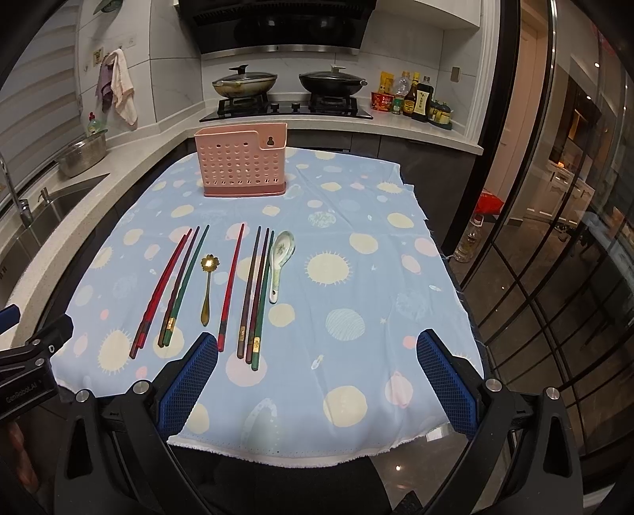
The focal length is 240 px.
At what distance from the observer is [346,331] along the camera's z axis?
0.290 meters

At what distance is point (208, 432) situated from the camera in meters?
0.189

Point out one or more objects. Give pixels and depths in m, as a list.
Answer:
- white ceramic spoon [279, 260]: 0.367 m

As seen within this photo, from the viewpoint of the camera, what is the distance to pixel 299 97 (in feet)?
3.937

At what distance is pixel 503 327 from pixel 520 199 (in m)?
1.676

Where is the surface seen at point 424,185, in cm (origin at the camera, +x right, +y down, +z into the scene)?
(50.7, -38.8, 105.4)

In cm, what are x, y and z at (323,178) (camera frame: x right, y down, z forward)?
(1.3, -21.6, 57.6)

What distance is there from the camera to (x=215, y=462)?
17.6cm

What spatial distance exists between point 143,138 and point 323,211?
92.0 centimetres

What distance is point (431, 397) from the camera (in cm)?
22.9

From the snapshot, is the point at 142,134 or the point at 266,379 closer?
the point at 266,379

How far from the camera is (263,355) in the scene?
260mm

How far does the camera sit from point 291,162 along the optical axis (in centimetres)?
63.6

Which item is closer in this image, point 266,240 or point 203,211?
point 266,240

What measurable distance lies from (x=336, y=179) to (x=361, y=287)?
1.101 ft

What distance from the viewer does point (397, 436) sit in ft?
0.675

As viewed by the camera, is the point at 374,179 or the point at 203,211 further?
the point at 374,179

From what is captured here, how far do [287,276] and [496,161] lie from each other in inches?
95.22
